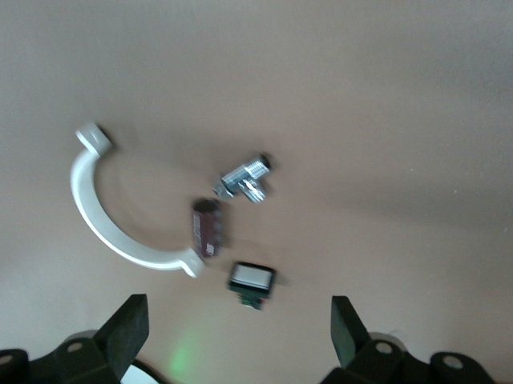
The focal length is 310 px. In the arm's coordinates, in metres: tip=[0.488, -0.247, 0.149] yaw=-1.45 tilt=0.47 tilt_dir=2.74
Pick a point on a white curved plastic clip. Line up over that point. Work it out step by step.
White curved plastic clip: at (97, 144)
Spot straight below the gripper: (288, 183)
Error right in the picture ≈ -0.195 m
Error up in the picture ≈ 0.032 m
Picture right, in the arm's axes = (cos(yaw), sin(yaw)) = (cos(-1.45), sin(-1.45)) = (0.121, -0.993)
Picture up, in the arm's axes = (-sin(yaw), cos(yaw)) = (0.993, 0.121)
Move = error right * picture right + error up * picture up = -0.195 * (0.121, -0.993) + 0.032 * (0.993, 0.121) = (0.008, 0.198) m
Goal = tip + move = (0.488, -0.247) + (0.008, 0.198) = (0.496, -0.049) m
Length of the move = sqrt(0.008^2 + 0.198^2) = 0.198 m
Lined up before moving (within 0.02 m)? 0.198 >= 0.02, so no
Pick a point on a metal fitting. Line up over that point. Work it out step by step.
Metal fitting: at (243, 178)
Spot straight below the gripper: (288, 183)
Error right in the picture ≈ -0.039 m
Error up in the picture ≈ 0.011 m
Picture right, in the arm's axes = (cos(yaw), sin(yaw)) = (cos(-1.45), sin(-1.45)) = (0.121, -0.993)
Picture up, in the arm's axes = (-sin(yaw), cos(yaw)) = (0.993, 0.121)
Move = error right * picture right + error up * picture up = -0.039 * (0.121, -0.993) + 0.011 * (0.993, 0.121) = (0.006, 0.040) m
Goal = tip + move = (0.488, -0.247) + (0.006, 0.040) = (0.494, -0.207) m
Length of the move = sqrt(0.006^2 + 0.040^2) = 0.040 m
Lined up before moving (within 0.02 m)? 0.040 >= 0.02, so no
